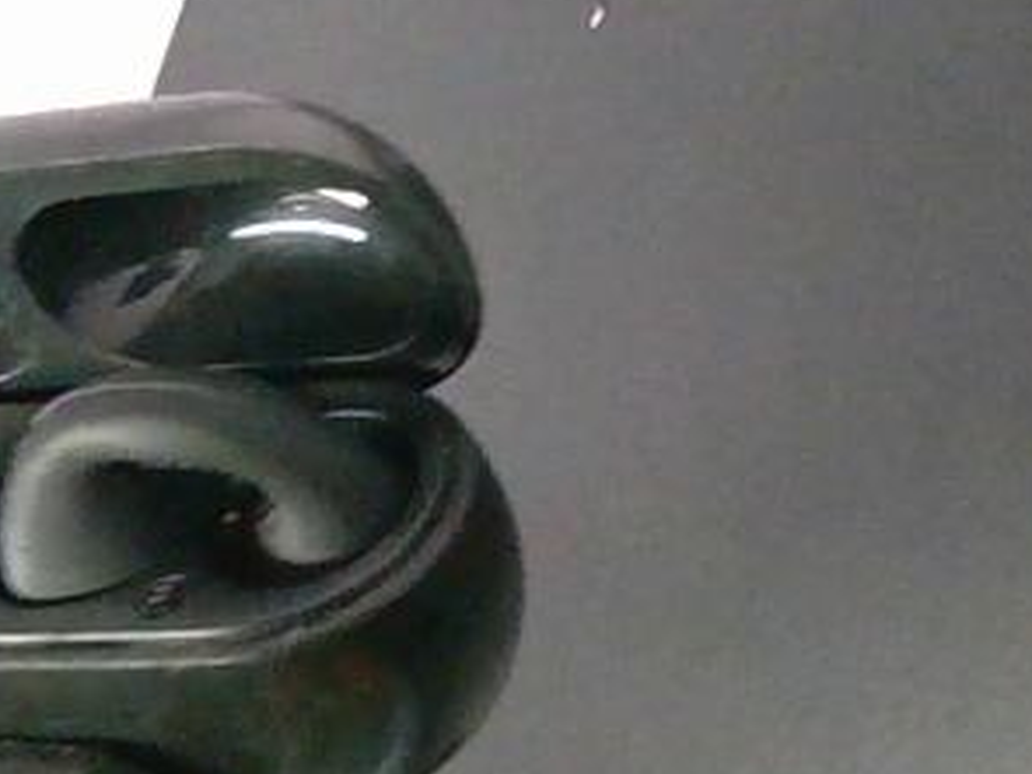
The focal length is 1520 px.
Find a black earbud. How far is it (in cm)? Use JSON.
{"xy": [155, 460], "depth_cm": 9.5}
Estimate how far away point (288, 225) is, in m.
0.10
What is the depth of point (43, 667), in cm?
9.2
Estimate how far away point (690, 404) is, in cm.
38.2
